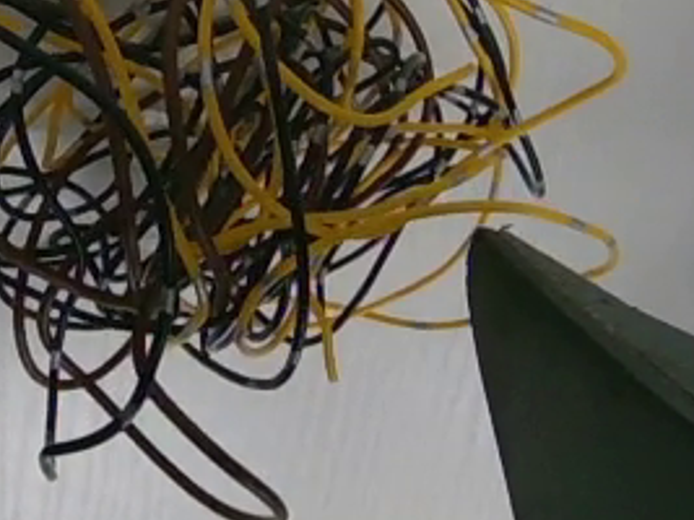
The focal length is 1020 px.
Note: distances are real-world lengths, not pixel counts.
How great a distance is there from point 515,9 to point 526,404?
104mm

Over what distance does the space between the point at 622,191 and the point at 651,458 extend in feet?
0.532

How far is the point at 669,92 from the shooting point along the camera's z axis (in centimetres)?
24.0

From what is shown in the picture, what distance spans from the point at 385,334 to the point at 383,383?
0.045 feet

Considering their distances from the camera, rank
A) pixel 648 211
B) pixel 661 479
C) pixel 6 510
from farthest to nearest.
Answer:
pixel 648 211
pixel 6 510
pixel 661 479

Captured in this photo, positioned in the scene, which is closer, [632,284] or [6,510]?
[6,510]

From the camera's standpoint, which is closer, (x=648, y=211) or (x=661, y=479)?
(x=661, y=479)

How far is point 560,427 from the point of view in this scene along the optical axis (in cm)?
11.7

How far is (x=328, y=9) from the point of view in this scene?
17.3 centimetres

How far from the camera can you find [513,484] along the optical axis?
0.137m

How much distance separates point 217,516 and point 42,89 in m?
0.114

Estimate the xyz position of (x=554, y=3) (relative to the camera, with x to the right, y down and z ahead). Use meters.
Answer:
(0.043, -0.053, 0.213)

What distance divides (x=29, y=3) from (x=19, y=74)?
0.019 meters

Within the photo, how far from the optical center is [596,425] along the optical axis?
0.349ft

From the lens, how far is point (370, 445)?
251 mm

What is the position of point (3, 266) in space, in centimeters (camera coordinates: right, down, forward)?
(-6.2, 0.1, 17.9)

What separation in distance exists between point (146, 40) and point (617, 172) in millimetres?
124

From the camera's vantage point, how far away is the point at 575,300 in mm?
116

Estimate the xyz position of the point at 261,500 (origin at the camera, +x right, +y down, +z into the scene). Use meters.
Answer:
(-0.020, 0.053, 0.237)

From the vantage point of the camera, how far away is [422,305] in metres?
0.236

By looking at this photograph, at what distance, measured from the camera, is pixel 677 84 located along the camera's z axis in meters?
0.240

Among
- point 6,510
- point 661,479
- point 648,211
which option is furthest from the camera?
point 648,211
